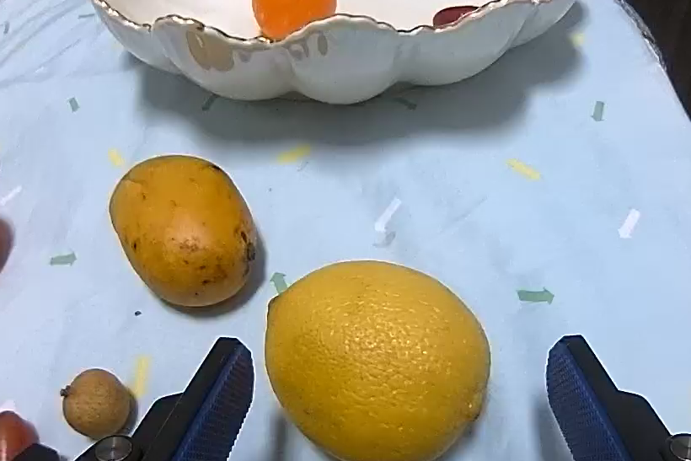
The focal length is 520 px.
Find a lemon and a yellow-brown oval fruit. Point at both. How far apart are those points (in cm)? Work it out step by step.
Lemon: pixel (374, 357), depth ≈ 11.3 cm
Yellow-brown oval fruit: pixel (182, 221), depth ≈ 16.0 cm
Offset across the image ≈ 7.1 cm
Depth offset = 16.0 - 11.3 = 4.7 cm
Straight-line distance = sqrt(offset across the image^2 + depth offset^2) = sqrt(7.1^2 + 4.7^2) = 8.5 cm
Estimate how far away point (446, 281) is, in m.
0.179
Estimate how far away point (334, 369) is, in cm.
11.4
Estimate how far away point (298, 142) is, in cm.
22.8
